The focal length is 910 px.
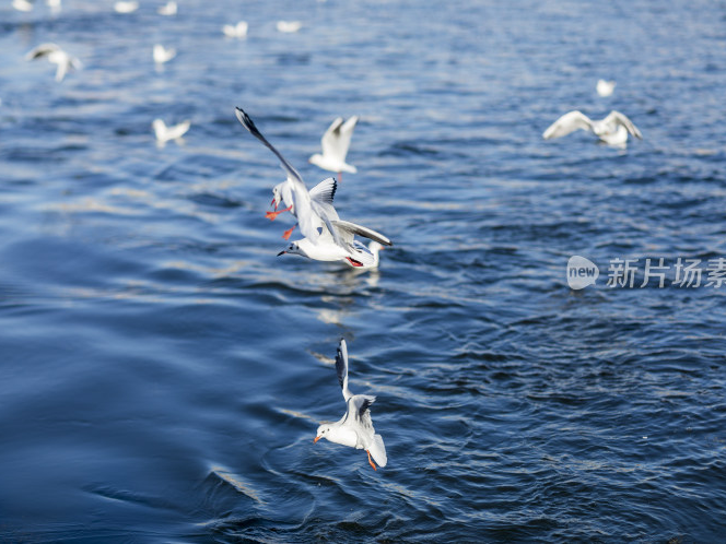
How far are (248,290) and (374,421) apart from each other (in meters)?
3.98

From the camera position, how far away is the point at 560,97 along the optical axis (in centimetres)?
2206

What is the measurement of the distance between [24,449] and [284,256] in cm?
585

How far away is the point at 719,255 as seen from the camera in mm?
12703

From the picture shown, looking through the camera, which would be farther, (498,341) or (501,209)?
(501,209)

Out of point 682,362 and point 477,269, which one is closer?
point 682,362

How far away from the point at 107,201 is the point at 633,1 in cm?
2659

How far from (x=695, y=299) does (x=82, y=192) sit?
1085 cm

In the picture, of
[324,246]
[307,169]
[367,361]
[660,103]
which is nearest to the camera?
[324,246]

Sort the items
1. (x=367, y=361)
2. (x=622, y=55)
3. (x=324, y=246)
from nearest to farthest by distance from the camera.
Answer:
1. (x=324, y=246)
2. (x=367, y=361)
3. (x=622, y=55)

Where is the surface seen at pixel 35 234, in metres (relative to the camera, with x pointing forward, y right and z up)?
(14.39, -5.14, 0.59)

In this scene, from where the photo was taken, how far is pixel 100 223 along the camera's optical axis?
15128 millimetres

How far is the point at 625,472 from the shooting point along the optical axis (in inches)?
317

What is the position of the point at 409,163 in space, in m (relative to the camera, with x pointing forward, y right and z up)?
(18.27, 0.93, 2.18)

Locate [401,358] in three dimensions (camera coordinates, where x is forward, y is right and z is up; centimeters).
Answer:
(1043, 44, -99)

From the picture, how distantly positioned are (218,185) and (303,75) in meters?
9.72

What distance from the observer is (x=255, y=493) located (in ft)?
26.0

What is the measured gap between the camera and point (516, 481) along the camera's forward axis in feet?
26.2

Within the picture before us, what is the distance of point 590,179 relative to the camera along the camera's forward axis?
16.6m

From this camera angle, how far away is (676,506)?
7569mm

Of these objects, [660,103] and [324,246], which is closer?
[324,246]

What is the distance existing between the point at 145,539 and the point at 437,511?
238cm

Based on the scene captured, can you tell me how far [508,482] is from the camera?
26.2 ft
